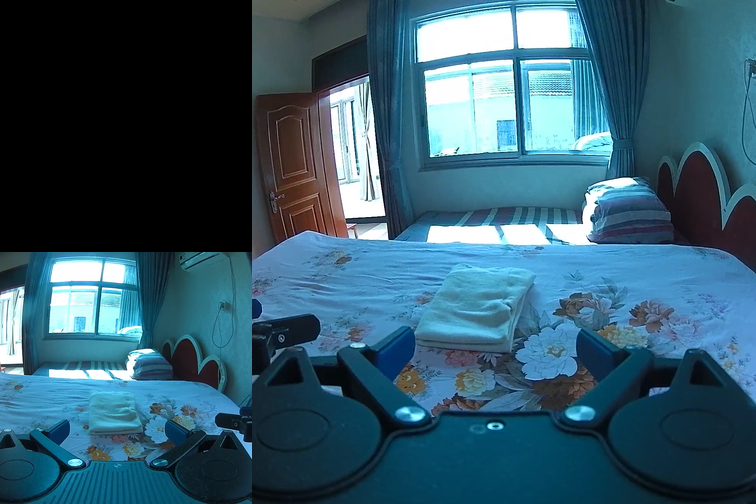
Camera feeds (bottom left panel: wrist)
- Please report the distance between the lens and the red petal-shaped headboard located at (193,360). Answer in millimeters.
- 1547 millimeters
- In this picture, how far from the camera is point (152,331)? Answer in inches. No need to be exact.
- 89 inches
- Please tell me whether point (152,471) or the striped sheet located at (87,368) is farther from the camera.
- the striped sheet located at (87,368)
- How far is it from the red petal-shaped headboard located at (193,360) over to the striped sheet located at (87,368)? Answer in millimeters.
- 1392 millimeters
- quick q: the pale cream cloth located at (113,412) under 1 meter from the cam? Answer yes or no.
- yes
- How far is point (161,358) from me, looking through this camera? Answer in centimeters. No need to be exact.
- 178 centimeters
